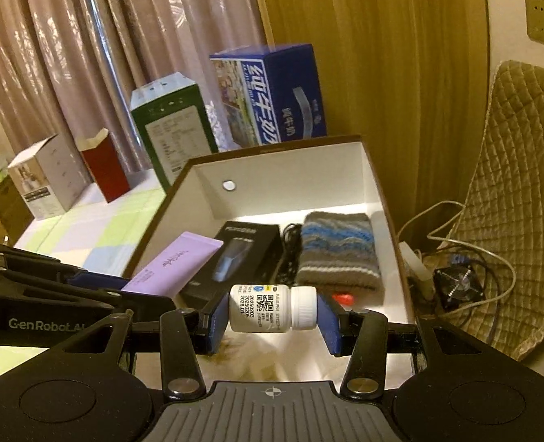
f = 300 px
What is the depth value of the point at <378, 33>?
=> 51.1 cm
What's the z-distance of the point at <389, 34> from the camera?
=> 51.1 cm
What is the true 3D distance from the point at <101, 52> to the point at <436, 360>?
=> 166.2 cm
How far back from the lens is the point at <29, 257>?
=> 15.1 cm
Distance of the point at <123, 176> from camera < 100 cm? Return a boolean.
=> True
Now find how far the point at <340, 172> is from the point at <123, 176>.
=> 49.6 cm
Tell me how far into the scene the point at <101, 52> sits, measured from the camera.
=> 117.0 cm
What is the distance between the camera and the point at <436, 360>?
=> 6.1 cm
